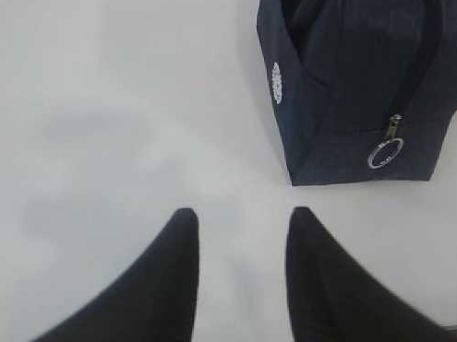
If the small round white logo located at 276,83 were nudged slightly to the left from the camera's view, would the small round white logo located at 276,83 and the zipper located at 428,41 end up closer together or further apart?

Further apart.

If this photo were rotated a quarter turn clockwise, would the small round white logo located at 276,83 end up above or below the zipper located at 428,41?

Above.

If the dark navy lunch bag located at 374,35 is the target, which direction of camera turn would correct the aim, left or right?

Right.

